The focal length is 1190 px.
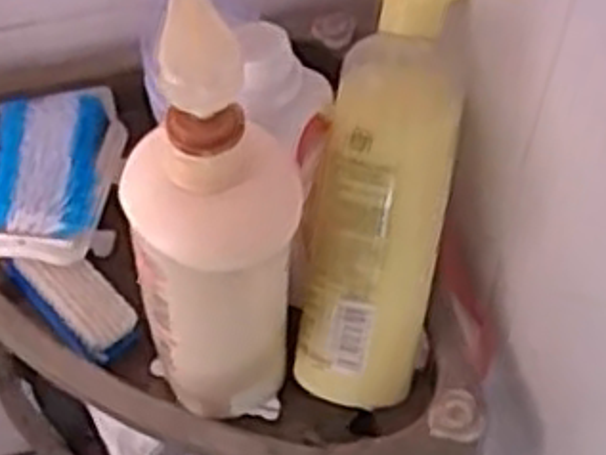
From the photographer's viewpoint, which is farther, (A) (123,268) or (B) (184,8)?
(A) (123,268)

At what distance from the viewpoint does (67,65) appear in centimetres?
70.3

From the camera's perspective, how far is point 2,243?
63.1cm

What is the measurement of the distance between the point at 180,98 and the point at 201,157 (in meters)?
0.049

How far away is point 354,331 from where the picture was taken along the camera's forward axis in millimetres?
588

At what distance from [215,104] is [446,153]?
0.540ft

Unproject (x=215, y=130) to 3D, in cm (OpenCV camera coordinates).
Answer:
(-3.5, -3.8, 47.1)

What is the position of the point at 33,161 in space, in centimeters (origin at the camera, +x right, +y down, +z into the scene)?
(-15.0, -3.7, 65.2)

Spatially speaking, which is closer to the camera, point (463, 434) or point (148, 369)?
point (463, 434)

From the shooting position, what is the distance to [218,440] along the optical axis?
593 millimetres

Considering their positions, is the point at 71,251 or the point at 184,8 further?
the point at 71,251

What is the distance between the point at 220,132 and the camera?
0.471 metres

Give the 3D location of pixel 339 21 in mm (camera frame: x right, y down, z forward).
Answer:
(21, -122, 712)

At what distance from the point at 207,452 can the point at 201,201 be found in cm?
15.8

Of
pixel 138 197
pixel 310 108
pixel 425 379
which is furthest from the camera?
pixel 425 379

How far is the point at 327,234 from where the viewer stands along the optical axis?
0.589m

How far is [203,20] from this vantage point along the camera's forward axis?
1.505ft

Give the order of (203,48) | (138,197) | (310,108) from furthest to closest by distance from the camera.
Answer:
(310,108)
(138,197)
(203,48)

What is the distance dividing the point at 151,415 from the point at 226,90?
212mm

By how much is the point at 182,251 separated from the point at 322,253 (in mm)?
118

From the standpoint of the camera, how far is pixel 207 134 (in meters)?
0.472

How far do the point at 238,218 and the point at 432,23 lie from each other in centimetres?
15.7

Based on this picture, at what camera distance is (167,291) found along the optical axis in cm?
53.8
